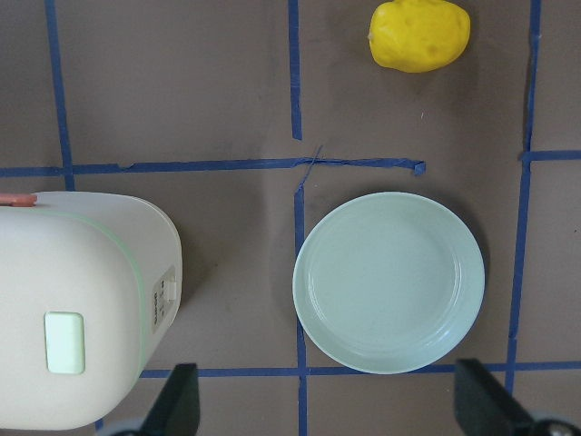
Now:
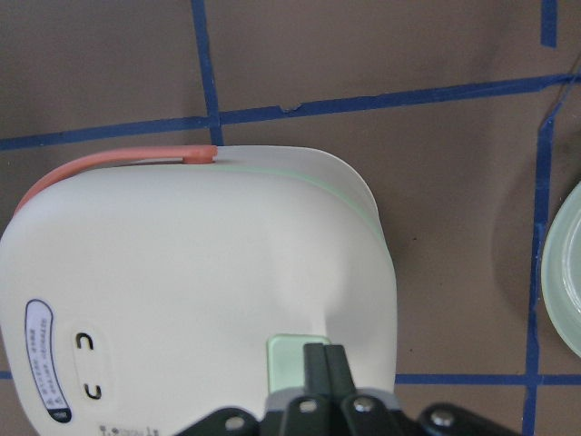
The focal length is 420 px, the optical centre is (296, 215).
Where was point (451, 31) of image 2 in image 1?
[235, 124]
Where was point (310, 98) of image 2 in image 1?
[139, 160]
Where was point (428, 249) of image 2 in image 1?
[226, 272]
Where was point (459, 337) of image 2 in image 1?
[250, 339]
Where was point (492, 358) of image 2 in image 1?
[274, 355]
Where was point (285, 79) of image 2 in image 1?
[122, 145]
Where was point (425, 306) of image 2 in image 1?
[225, 315]
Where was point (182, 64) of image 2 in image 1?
[45, 128]
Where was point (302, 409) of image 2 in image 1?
on the gripper
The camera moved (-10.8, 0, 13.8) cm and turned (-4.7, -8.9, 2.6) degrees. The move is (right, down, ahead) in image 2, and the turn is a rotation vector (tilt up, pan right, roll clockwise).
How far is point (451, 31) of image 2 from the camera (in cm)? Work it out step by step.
In image 1: (235, 124)
Lens distortion: small
Corrected for the turn = (235, 124) rotated by (4.7, 8.9, -2.6) degrees = (295, 90)
Parallax in x = 295 − 451 = -156 px
Pixels from centre = 295 − 296 = -1 px
Depth = (focal length × move right − pixels from centre × move ahead) / parallax = (420 × (-10.8) − (-1) × 13.8) / (-156) = (-4536 − (-13.8)) / (-156) = -4522.2 / (-156) = 29.0 cm
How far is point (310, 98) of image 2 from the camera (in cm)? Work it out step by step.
In image 1: (139, 160)
Lens distortion: small
Corrected for the turn = (139, 160) rotated by (4.7, 8.9, -2.6) degrees = (205, 133)
Parallax in x = 205 − 310 = -105 px
Pixels from centre = 205 − 296 = -91 px
Depth = (focal length × move right − pixels from centre × move ahead) / parallax = (420 × (-10.8) − (-91) × 13.8) / (-105) = (-4536 − (-1255.8)) / (-105) = -3280.2 / (-105) = 31.2 cm
